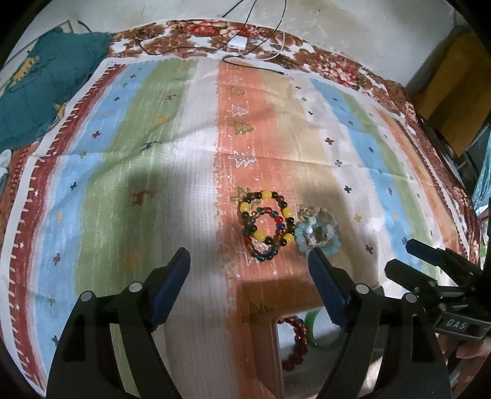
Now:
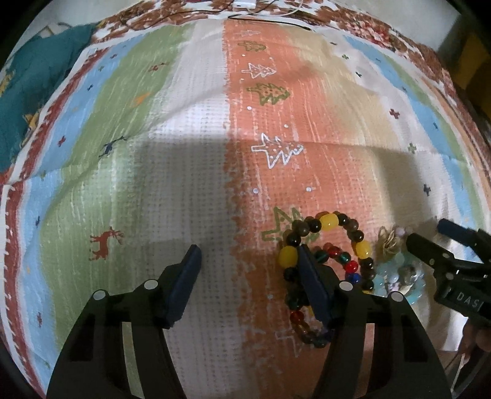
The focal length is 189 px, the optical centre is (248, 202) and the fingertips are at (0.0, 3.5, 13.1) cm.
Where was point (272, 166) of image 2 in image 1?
[238, 166]
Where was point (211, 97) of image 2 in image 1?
[208, 127]
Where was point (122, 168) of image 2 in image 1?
[157, 158]
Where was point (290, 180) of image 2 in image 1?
[247, 174]
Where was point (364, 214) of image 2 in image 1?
[289, 195]
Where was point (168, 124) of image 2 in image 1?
[184, 139]
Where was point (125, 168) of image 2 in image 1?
[159, 159]
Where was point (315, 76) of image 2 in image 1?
[272, 116]
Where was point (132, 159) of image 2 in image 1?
[163, 154]
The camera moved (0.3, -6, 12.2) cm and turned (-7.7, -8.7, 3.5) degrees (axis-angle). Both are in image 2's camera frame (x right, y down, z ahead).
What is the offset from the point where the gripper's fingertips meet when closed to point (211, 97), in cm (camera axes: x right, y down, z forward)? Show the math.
Match in image 1: (208, 127)
Lens distortion: large, but it mostly cancels out here
Corrected for the turn = (208, 127) rotated by (7.7, 8.7, -3.5) degrees = (230, 100)
Shift in x = 230 − 211 = 19 px
Pixels from centre = 230 − 248 = -18 px
Depth = (focal length × move right − pixels from centre × move ahead) / shift = (189 × 0.3 − (-18) × 12.2) / 19 = (56.7 − (-219.6)) / 19 = 276.3 / 19 = 14.5 cm
Right of the camera ≈ -3.3 cm
Down from the camera ≈ -9.1 cm
Offset = (right, down, depth) − fingertips = (-3.3, -9.1, 14.5) − (0.0, 3.5, 13.1) = (-3.3, -12.6, 1.4) cm
Between the fingers? no
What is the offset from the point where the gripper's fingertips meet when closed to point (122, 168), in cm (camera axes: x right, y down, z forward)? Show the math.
Match in image 1: (157, 158)
Lens distortion: too large to triangulate
Estimated depth ≈ 12.3 cm
Right of the camera ≈ -10.0 cm
Down from the camera ≈ -2.7 cm
Offset = (right, down, depth) − fingertips = (-10.0, -2.7, 12.3) − (0.0, 3.5, 13.1) = (-10.0, -6.2, -0.8) cm
Between the fingers? no
